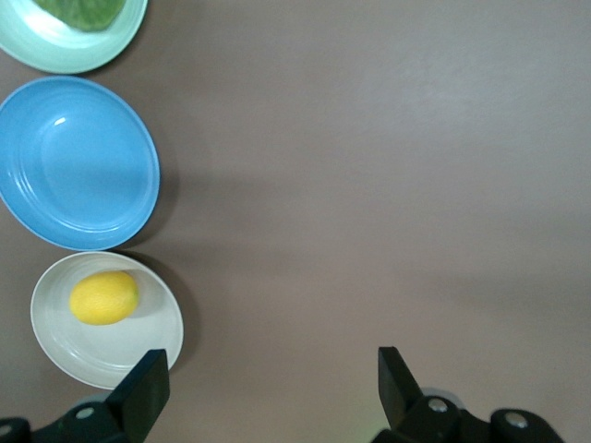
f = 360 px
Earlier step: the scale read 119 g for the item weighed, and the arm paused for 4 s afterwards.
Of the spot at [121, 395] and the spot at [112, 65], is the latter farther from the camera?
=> Yes
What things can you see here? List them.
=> I can see a yellow lemon, a white plate, a blue plate, a light green plate with something green and leafy on it, and two black gripper fingers.
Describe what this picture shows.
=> A robot gripper's view of a plain greyish-brown surface, with three round dishes lined up along the left side, one of them holding a lemon.
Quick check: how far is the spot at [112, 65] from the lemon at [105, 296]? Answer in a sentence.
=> A straight line from the spot at [112, 65] to the lemon at [105, 296] would be 263 millimeters long.
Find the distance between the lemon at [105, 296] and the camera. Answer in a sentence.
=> The distance from the camera to the lemon at [105, 296] is 407 millimeters.
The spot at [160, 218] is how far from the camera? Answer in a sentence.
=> From where the picture was taken, the spot at [160, 218] is about 441 millimeters away.
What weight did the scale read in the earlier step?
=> The scale read 119 g.
